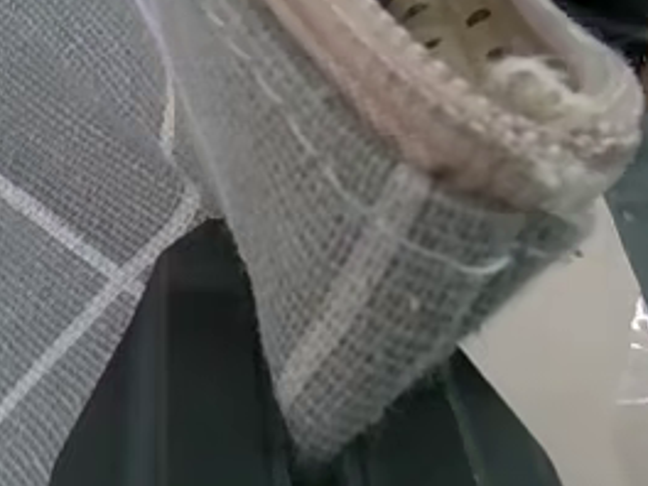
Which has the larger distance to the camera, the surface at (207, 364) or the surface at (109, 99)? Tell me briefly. Probably the surface at (109, 99).
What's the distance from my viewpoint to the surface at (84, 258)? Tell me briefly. 10.4 cm.
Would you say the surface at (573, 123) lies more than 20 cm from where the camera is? No.
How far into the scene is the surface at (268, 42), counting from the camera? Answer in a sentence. Its depth is about 6.6 cm.
